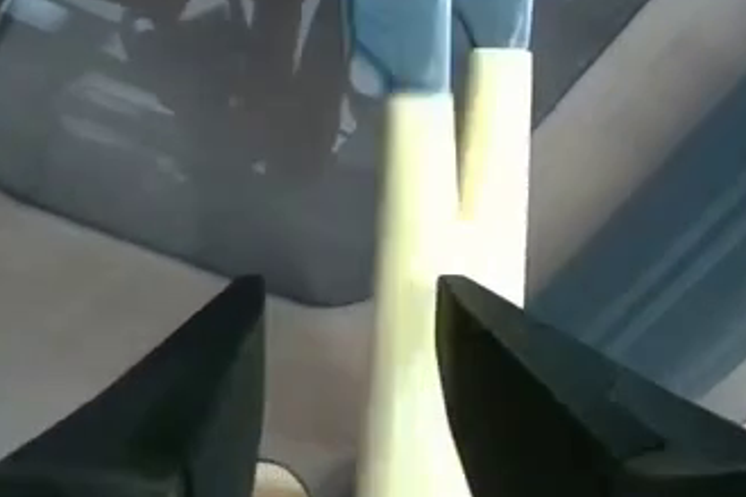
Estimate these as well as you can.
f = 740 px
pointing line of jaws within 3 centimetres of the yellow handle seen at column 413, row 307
Yes

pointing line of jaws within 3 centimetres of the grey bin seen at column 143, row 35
No

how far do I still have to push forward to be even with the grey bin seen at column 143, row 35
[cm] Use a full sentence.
Looking down the gripper's axis, the fingertips are behind the grey bin seen at column 143, row 35 by 5.8 centimetres.

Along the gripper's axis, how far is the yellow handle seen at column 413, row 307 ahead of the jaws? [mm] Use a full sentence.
Along where the gripper points, the separation between its tips and the yellow handle seen at column 413, row 307 is 13 millimetres.

